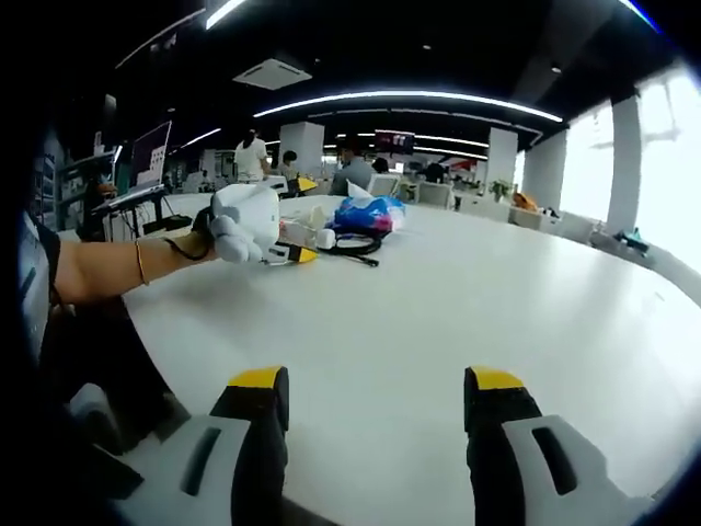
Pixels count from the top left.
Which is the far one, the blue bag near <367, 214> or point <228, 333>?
blue bag near <367, 214>
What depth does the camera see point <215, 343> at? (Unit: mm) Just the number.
166
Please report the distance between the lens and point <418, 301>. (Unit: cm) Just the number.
26.7
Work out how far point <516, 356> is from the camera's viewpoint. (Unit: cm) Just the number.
17.8
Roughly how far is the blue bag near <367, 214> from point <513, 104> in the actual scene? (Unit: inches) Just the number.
173.3
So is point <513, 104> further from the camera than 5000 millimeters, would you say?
No.
